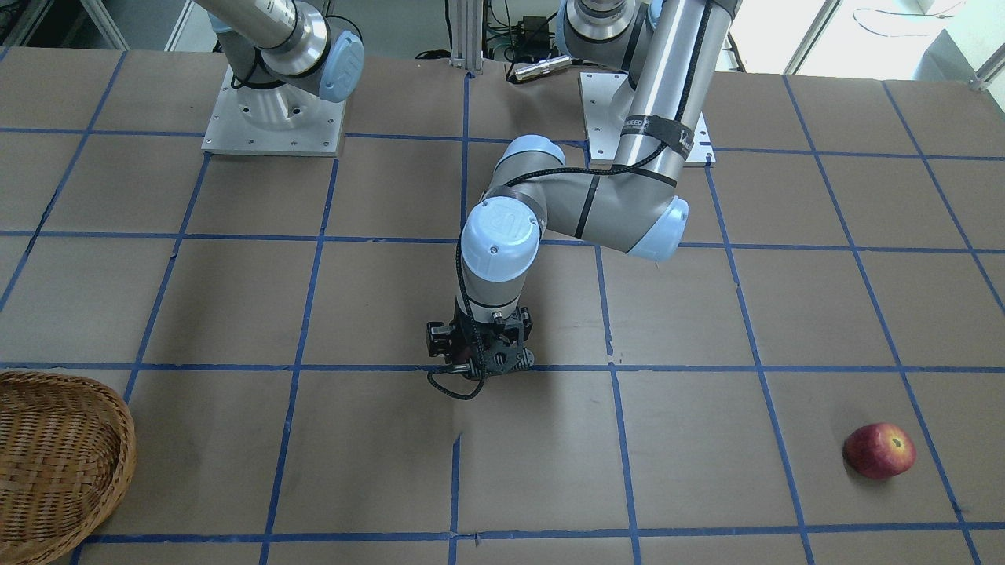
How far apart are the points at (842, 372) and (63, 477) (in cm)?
114.7
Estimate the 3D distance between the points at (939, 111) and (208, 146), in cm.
152.4
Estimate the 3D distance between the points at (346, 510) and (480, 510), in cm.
18.2
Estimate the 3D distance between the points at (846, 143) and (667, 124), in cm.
79.8
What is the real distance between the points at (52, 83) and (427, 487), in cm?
112.4
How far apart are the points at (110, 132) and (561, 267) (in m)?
0.91
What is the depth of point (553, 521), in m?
0.75
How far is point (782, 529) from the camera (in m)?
0.76
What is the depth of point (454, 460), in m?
0.78
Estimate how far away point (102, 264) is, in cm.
91.2
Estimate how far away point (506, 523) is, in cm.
74.4
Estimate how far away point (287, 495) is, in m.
0.75
